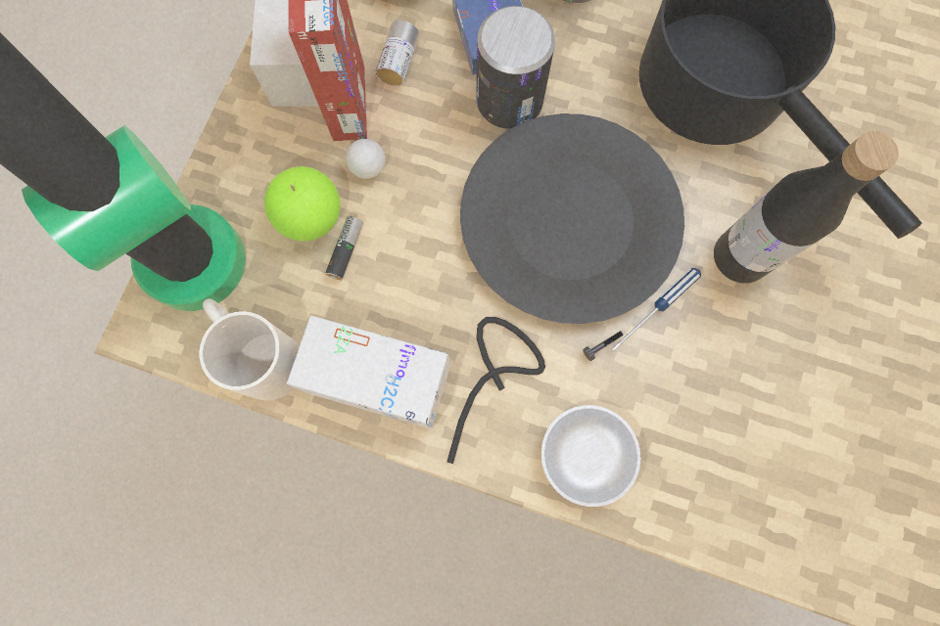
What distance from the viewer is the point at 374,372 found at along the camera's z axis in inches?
22.80

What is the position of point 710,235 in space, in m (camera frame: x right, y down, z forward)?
(0.253, -0.082, 0.686)

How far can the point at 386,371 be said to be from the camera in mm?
579

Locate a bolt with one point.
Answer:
(601,345)

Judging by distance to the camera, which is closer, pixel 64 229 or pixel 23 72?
pixel 23 72

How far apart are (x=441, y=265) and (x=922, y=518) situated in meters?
0.525

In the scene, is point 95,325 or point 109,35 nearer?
point 95,325

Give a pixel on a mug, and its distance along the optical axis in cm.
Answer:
(247, 353), 65.2 cm

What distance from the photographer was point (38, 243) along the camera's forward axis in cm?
152.5

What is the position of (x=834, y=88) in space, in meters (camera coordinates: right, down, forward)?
(0.406, -0.250, 0.727)

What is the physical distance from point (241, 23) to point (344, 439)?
1.416 meters

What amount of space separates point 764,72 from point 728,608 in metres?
1.090

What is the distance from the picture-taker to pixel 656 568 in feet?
4.460

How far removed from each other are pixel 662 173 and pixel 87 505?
1.354m

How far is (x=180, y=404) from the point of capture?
1.438 meters

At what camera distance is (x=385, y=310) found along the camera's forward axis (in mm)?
667

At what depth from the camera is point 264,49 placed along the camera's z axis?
65.1 cm

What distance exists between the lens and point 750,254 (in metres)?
0.612

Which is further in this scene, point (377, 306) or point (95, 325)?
point (95, 325)
